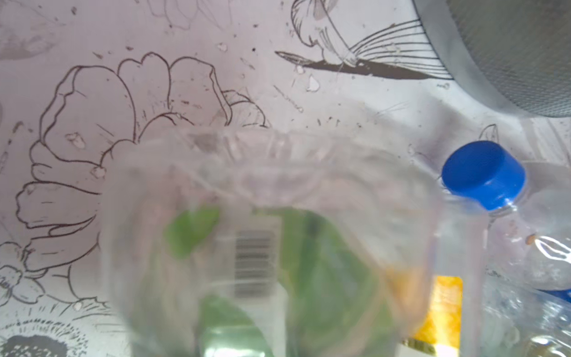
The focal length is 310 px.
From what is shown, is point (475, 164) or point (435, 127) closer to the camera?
point (475, 164)

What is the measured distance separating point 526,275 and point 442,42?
0.409 ft

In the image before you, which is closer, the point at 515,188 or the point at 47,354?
the point at 47,354

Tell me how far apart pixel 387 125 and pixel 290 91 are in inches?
2.40

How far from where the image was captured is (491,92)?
0.190 meters

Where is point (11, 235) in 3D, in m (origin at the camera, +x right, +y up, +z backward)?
(-0.104, -0.020, -0.104)

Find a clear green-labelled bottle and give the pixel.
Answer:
[275,282]

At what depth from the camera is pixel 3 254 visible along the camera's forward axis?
104 millimetres

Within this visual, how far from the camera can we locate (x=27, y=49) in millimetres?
101

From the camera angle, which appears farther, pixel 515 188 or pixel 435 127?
pixel 435 127

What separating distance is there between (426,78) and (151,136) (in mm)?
155

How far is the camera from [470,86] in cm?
19.3

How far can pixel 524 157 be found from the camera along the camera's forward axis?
23.0cm

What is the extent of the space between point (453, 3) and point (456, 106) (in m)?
0.058

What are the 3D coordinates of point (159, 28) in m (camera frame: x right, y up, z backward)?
(-0.053, 0.059, -0.121)

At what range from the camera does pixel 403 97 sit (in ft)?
0.591

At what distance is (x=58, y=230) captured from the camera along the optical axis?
11.1 cm

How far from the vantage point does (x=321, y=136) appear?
6.26 inches
